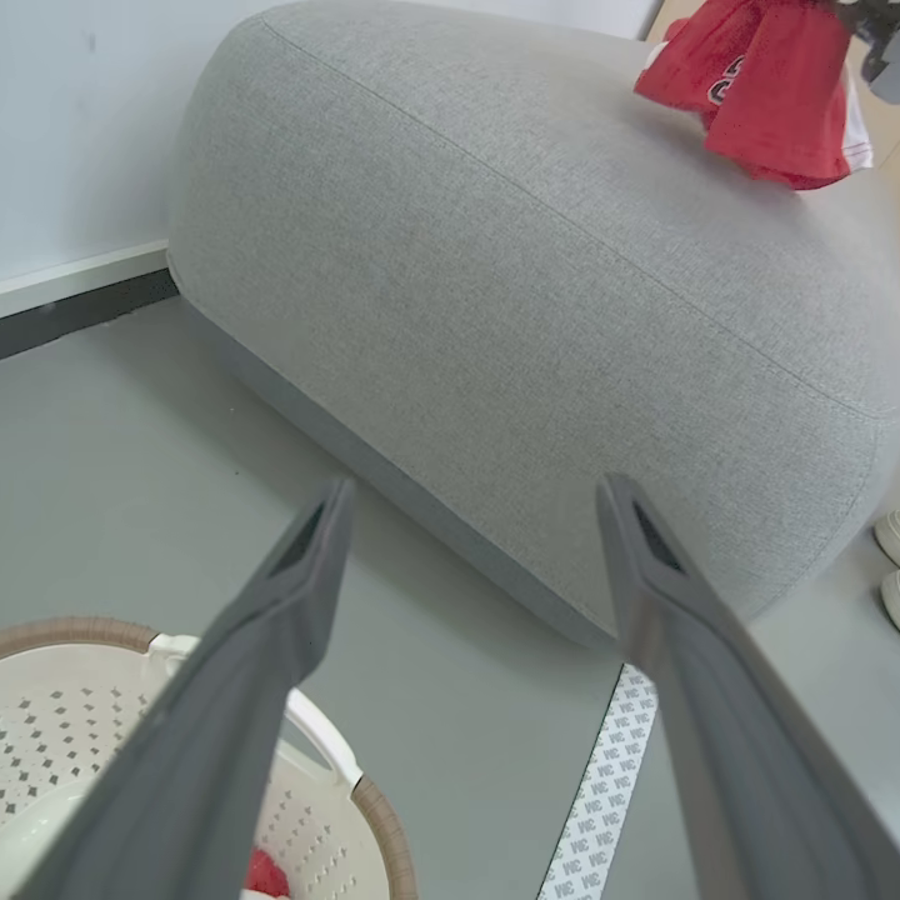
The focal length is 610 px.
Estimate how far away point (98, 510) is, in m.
0.46
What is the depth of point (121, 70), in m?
0.46
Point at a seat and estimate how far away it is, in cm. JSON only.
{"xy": [545, 288], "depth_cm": 36.6}
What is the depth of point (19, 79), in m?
0.41
